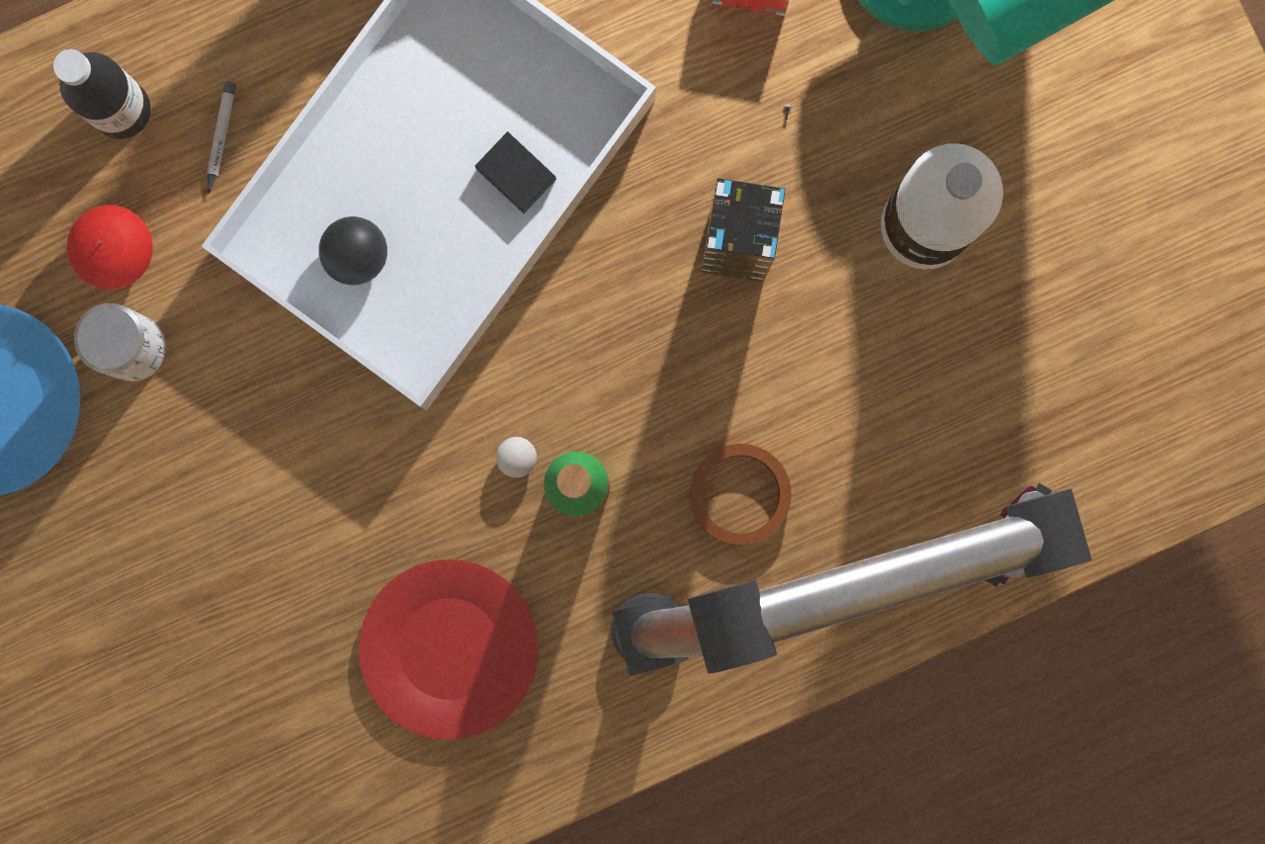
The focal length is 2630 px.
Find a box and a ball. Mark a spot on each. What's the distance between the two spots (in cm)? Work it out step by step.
Box: at (515, 172), depth ~ 256.1 cm
Ball: at (353, 250), depth ~ 251.7 cm
Gap in the image plane ~ 17.2 cm
Depth gap = 256.1 - 251.7 = 4.4 cm
Distance = sqrt(gap in the image plane**2 + depth gap**2) = sqrt(17.2**2 + 4.4**2) = 17.8 cm
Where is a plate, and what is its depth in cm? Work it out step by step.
Location: (448, 649)
Edges: (384, 713), (511, 586)
Apparent size = sqrt((511 - 384)**2 + (713 - 586)**2) = 180 px
Actual size ~ 17.3 cm
Distance from the camera = focal length * actual size / apparent size = 2630 * 17.3 / 180 = 252.8 cm
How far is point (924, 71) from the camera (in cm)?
259.4
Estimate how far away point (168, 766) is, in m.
2.561
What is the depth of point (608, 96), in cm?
259.1
